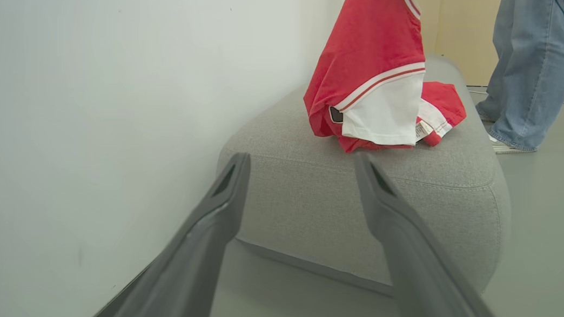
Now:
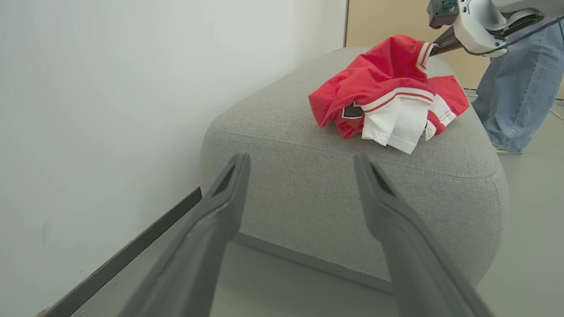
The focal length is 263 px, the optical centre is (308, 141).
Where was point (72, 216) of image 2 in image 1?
[104, 236]
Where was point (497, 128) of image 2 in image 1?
[509, 127]
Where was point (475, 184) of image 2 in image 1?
[473, 194]
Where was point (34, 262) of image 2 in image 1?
[73, 279]
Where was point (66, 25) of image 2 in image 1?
[91, 66]
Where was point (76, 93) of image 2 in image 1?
[103, 126]
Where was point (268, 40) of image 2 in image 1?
[275, 57]
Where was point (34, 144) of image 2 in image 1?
[69, 175]
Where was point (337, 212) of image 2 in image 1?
[344, 224]
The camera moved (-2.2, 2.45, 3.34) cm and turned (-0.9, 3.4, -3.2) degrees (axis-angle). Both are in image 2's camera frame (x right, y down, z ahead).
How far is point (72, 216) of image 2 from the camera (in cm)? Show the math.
Same point in image 1: (104, 236)
Lens distortion: too large to triangulate
Depth by eye ≈ 50.6 cm
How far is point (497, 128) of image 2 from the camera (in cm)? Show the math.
Same point in image 1: (509, 127)
Lens distortion: small
With the camera's turn undone = (509, 127) rotated by (0.9, -3.4, 3.2) degrees = (486, 134)
Parallax in x = 486 − 497 = -11 px
Pixels from centre = 486 − 308 = 178 px
Depth = (focal length × move right − pixels from centre × move ahead) / parallax = (263 × (-2.2) − 178 × 3.34) / (-11) = (-578.6 − 594.52) / (-11) = -1173.12 / (-11) = 106.6 cm
